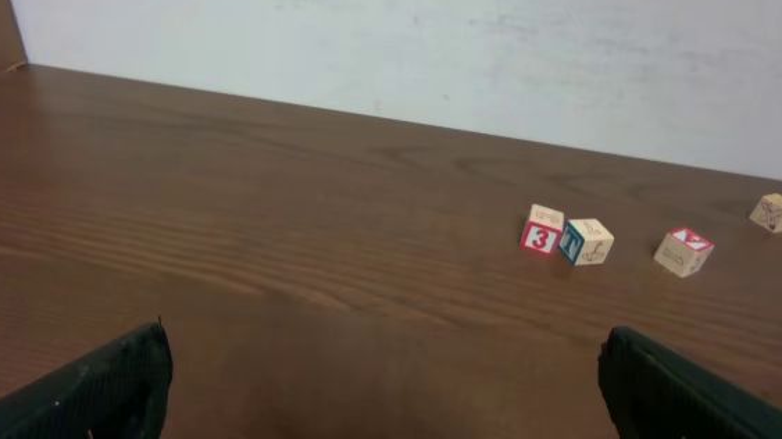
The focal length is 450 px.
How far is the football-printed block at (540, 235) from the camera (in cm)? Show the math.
Actual size ≈ 3.8 cm
Edges: (536, 250), (550, 209)
Apparent size = √((550 - 536)² + (250 - 209)²) = 43 px
Distance = focal length × actual size / apparent size = 450 × 3.8 / 43 = 39.8 cm
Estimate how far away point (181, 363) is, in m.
0.266
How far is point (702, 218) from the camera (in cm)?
48.8
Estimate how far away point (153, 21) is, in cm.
56.7
